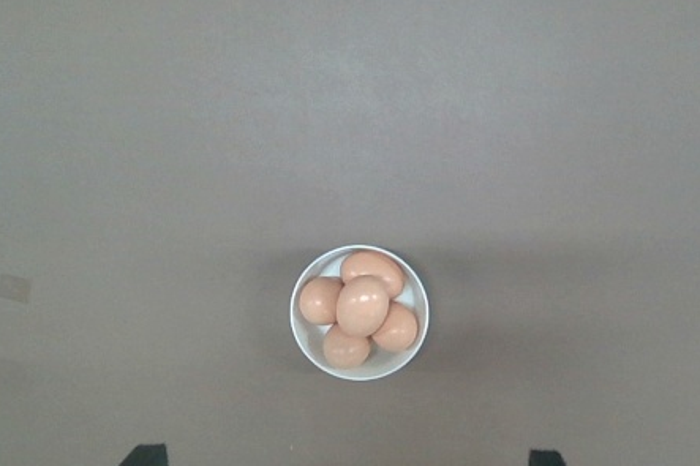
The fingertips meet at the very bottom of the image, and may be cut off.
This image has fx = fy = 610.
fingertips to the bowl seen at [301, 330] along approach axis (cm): 37.3
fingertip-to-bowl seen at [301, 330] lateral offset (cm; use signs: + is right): -6.8
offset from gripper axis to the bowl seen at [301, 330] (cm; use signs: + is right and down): -6.8, 6.3
